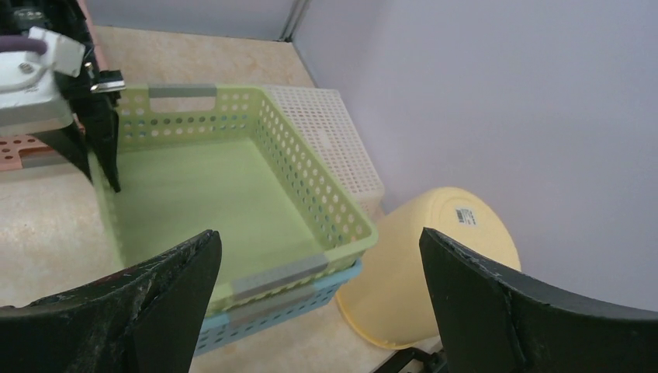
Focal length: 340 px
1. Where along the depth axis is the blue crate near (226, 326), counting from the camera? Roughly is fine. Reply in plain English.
From the viewpoint of this photo, the blue crate near (226, 326) is 0.27 metres away.
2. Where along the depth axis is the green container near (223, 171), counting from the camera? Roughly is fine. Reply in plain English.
From the viewpoint of this photo, the green container near (223, 171) is 0.45 metres away.
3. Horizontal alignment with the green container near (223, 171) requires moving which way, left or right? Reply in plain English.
The green container near (223, 171) lies to the gripper's left.
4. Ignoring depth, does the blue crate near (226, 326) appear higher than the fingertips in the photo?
No.
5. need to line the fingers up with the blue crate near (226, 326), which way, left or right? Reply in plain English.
Measured against the claw, the blue crate near (226, 326) lies left.
